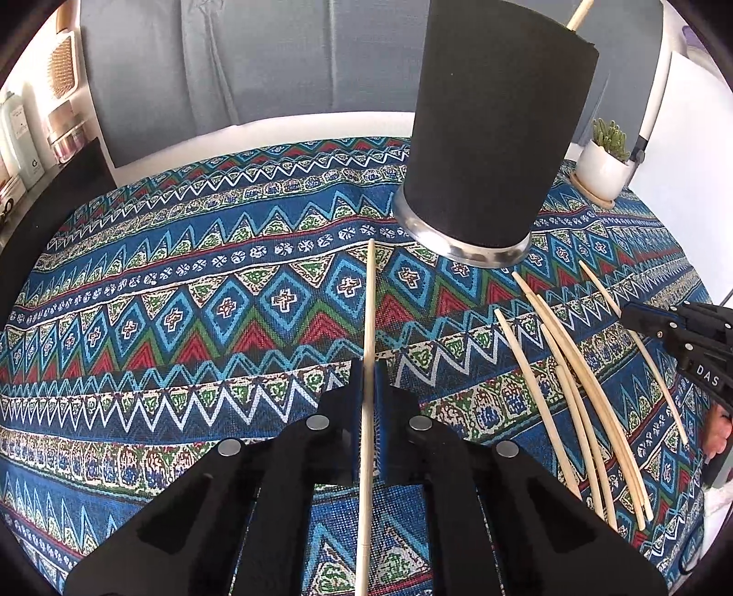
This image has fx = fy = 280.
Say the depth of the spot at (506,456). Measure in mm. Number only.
61
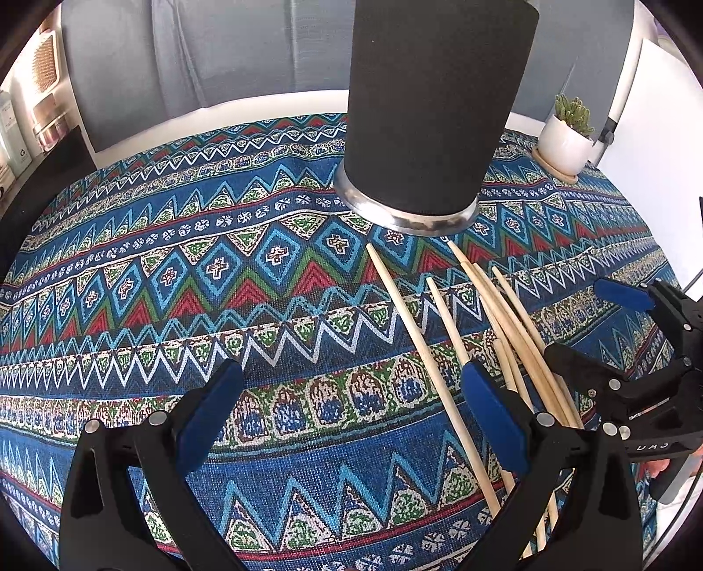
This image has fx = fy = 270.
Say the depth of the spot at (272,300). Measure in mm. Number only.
139
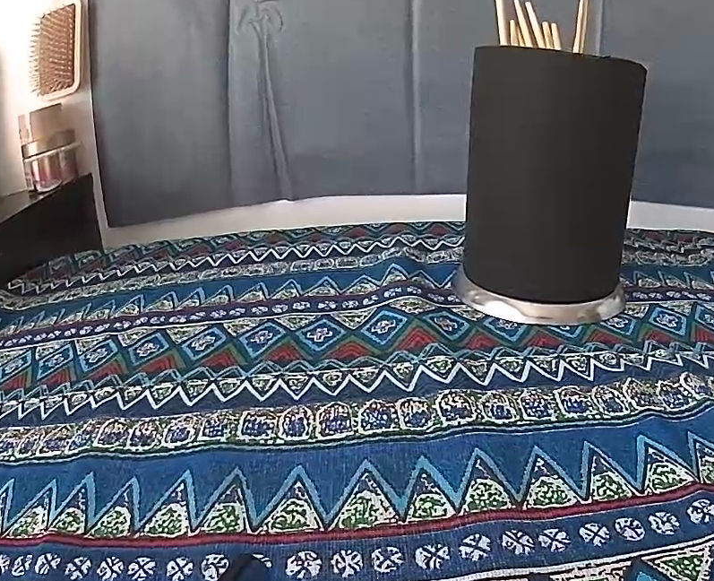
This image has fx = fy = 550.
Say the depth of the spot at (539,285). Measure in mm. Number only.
321
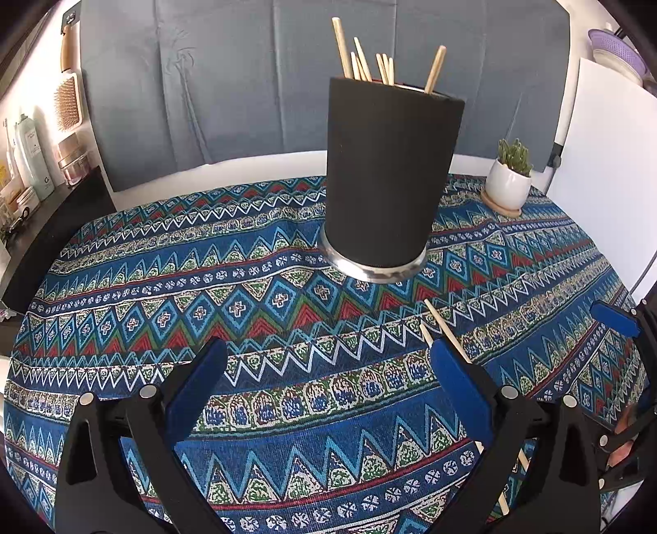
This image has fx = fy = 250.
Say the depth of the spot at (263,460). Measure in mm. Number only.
121
